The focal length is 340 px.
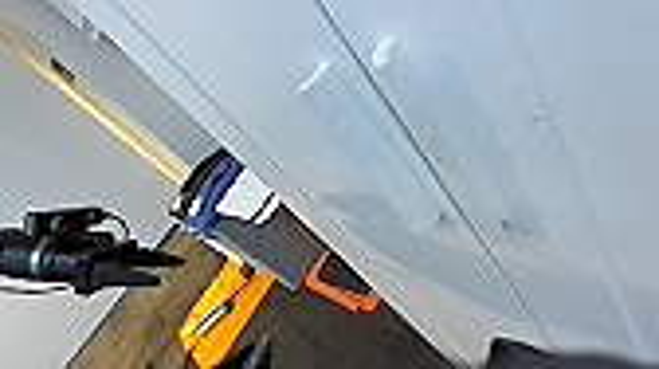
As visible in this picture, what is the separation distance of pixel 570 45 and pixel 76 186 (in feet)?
7.397

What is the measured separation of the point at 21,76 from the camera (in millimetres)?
1687

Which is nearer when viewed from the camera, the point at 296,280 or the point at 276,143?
the point at 276,143

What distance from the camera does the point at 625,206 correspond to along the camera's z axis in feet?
0.711

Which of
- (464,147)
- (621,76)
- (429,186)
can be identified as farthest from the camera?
(429,186)

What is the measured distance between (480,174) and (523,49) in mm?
118

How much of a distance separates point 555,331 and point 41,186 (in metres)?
2.251

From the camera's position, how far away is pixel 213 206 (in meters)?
1.449

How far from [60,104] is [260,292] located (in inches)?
57.05

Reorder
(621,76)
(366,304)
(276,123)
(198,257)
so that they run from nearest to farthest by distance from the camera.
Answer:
(621,76) < (276,123) < (366,304) < (198,257)

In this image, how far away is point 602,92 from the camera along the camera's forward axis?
168 millimetres

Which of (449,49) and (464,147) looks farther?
(464,147)

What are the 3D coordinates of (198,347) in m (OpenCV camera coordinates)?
(-0.689, 0.905, 1.932)

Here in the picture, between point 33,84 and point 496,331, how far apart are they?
220.9 centimetres

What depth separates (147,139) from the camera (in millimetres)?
1851

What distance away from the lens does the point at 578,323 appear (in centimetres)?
38.7

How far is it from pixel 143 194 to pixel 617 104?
224.1cm

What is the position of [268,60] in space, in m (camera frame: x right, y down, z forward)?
(-0.047, -0.117, 0.317)

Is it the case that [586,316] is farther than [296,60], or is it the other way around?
[586,316]

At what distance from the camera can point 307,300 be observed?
165.6 centimetres

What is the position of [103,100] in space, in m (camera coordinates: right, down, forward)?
(-1.067, -0.432, 1.685)

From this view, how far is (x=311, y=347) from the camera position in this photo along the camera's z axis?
57.74 inches

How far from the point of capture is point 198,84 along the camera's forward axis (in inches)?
17.43
